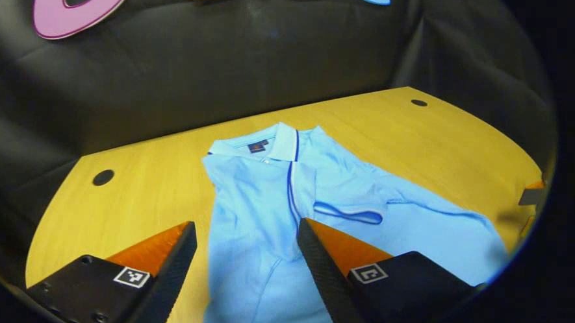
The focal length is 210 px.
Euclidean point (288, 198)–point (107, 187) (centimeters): 31.4
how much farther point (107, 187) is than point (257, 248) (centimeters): 5.4
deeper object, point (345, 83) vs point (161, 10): point (345, 83)
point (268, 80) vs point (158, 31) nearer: point (158, 31)
